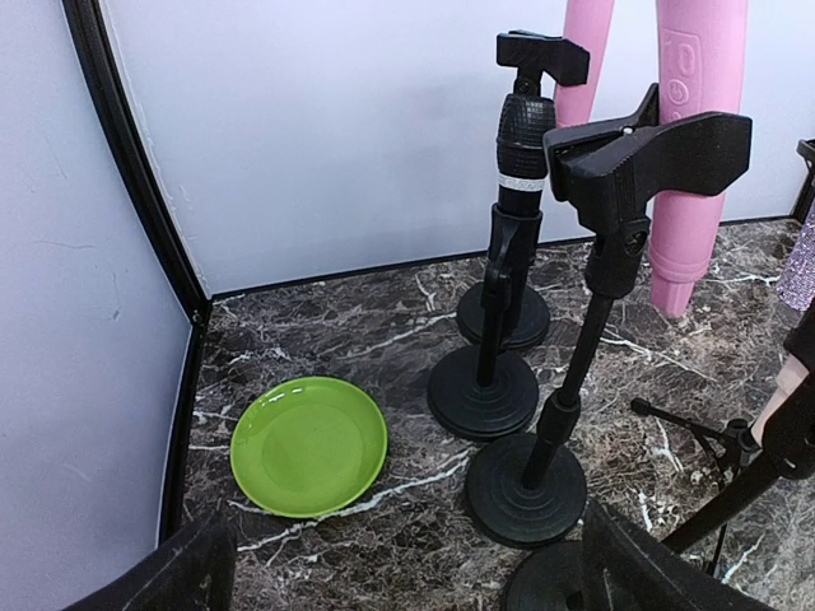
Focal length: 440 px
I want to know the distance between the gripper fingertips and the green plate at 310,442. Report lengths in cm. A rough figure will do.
33 cm.

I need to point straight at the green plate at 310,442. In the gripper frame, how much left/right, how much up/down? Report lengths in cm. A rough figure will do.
Left by 9 cm, then down by 19 cm.

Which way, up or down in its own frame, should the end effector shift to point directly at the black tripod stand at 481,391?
Down.

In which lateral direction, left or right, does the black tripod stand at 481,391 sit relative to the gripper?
Right.

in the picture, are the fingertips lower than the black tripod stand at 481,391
Yes.

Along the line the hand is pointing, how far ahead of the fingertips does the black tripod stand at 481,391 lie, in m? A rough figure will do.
0.28 m.

